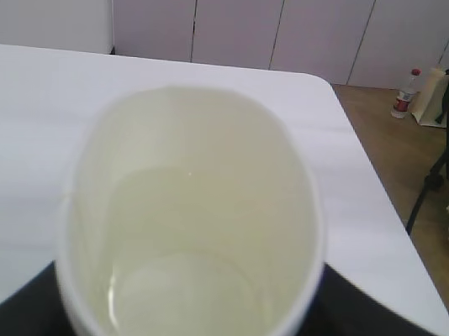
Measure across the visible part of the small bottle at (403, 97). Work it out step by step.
Physical span ~ 26.7 cm
Endpoints: (395, 117), (417, 69)
Span in pixels = sqrt((417 - 395)**2 + (117 - 69)**2) = 53 px
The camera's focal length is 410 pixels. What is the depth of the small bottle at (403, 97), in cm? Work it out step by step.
Depth = focal length * physical span / span in pixels = 410 * 26.7 / 53 = 206.5 cm
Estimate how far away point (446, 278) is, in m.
1.21
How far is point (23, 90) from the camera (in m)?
0.42
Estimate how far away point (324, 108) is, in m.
0.43
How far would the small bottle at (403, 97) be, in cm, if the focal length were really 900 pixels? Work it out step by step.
Depth = focal length * physical span / span in pixels = 900 * 26.7 / 53 = 453.4 cm
